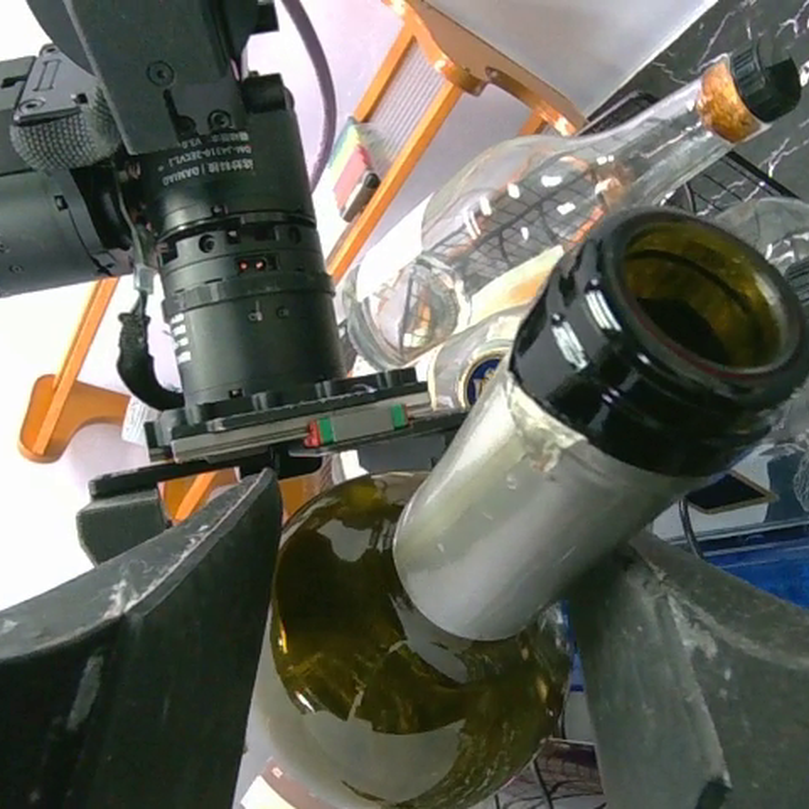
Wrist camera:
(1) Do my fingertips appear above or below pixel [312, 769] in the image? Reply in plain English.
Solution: The fingertips appear above pixel [312, 769] in the image.
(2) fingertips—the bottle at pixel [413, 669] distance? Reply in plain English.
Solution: From the fingertips, the distance to the bottle at pixel [413, 669] comes to 1.3 in.
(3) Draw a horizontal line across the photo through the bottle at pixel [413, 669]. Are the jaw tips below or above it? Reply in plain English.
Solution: The jaw tips appear above the bottle at pixel [413, 669] in the photo.
